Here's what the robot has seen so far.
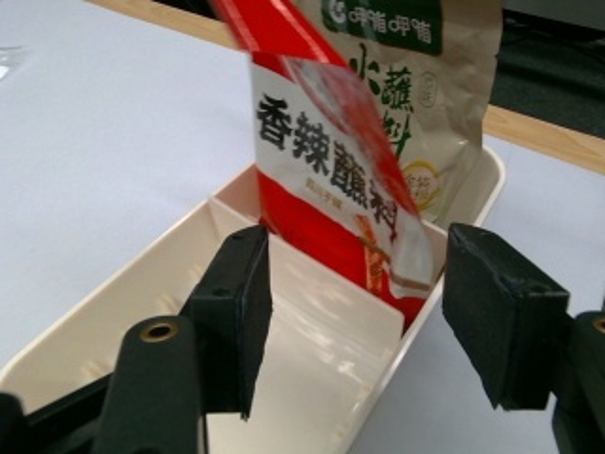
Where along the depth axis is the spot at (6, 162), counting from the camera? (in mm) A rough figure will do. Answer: 355 millimeters
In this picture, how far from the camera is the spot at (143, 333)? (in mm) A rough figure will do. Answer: 68 millimeters
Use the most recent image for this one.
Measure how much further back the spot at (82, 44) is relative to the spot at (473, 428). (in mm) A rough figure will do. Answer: 266 millimeters
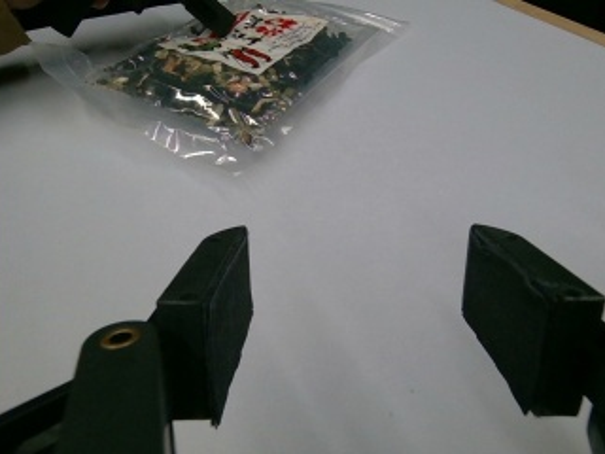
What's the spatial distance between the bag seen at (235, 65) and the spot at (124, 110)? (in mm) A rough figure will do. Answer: 88 millimeters
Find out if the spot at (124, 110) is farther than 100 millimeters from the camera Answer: yes
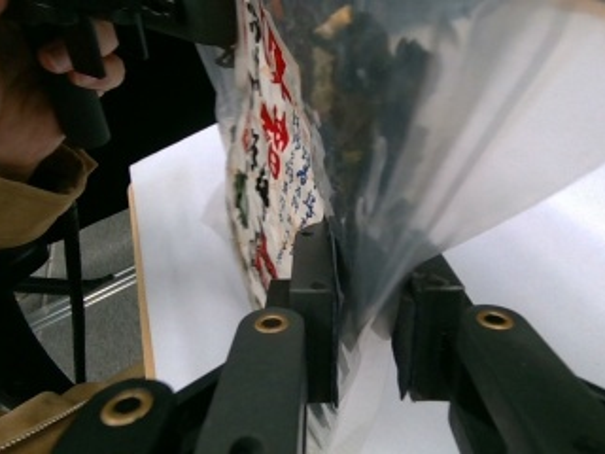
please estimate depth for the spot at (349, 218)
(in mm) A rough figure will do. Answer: 80 millimeters
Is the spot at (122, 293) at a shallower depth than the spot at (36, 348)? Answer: no
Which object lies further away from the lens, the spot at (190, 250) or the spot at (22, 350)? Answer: the spot at (22, 350)
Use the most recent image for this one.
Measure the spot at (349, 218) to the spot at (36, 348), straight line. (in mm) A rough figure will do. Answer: 509 millimeters
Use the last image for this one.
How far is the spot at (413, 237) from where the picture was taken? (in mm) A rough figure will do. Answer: 80 millimeters
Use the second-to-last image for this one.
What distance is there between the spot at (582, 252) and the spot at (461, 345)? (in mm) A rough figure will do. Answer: 93 millimeters
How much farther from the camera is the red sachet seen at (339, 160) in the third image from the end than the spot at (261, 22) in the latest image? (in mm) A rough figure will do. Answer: 63 millimeters
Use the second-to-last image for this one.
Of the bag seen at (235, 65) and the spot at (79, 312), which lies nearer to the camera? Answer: the spot at (79, 312)
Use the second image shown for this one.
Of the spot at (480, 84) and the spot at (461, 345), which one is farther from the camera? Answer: the spot at (480, 84)
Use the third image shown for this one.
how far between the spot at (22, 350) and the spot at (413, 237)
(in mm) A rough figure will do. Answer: 501 millimeters
